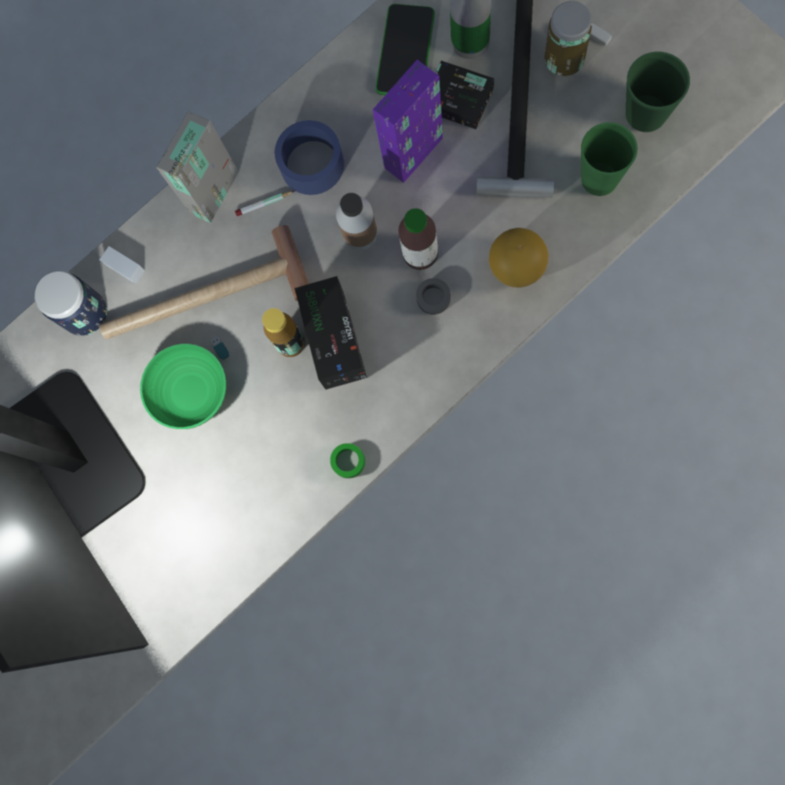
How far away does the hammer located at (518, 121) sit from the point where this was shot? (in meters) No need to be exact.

1.5 meters

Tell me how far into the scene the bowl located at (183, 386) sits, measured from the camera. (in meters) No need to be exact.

1.4 meters

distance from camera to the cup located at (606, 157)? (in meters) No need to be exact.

1.4 meters

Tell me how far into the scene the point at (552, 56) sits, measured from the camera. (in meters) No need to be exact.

1.4 meters

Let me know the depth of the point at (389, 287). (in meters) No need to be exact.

1.4 meters

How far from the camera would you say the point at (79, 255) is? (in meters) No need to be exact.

2.4 meters

